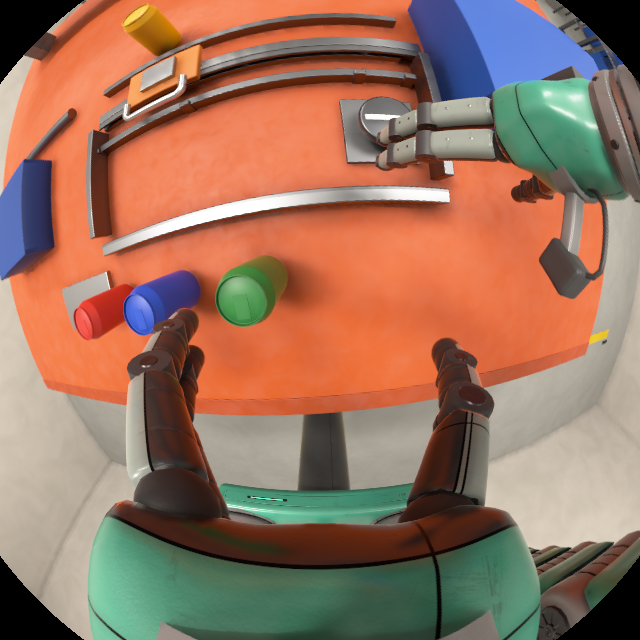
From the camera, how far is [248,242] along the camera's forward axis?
30.1 cm

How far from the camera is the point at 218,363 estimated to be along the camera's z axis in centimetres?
37.1

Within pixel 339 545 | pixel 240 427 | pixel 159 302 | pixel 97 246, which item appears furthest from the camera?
pixel 240 427

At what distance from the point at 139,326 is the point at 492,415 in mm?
2178

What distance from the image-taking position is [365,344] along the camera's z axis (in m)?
0.356

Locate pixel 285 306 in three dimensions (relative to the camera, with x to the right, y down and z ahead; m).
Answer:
(-0.049, -0.019, 0.335)

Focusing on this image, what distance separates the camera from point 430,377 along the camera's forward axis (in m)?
0.381

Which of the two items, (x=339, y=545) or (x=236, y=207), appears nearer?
(x=339, y=545)

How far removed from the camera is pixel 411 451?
1.582 meters

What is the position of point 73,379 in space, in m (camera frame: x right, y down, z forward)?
(-0.710, 0.171, 0.411)

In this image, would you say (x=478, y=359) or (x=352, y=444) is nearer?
(x=478, y=359)

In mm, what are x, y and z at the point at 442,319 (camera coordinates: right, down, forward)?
(191, -1, 341)

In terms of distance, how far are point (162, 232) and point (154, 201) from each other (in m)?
0.069

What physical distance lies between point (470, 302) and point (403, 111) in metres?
0.294

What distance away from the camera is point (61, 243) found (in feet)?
0.913

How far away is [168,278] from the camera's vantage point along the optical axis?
256 mm

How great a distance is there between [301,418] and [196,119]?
4.946 feet

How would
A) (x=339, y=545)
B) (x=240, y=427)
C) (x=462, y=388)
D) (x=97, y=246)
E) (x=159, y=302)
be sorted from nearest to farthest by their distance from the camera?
(x=339, y=545), (x=462, y=388), (x=159, y=302), (x=97, y=246), (x=240, y=427)

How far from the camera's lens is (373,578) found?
16mm

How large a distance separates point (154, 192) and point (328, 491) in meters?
0.725

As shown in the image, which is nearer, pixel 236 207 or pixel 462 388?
pixel 462 388

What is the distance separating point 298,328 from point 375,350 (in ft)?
0.402

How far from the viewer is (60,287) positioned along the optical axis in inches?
12.36
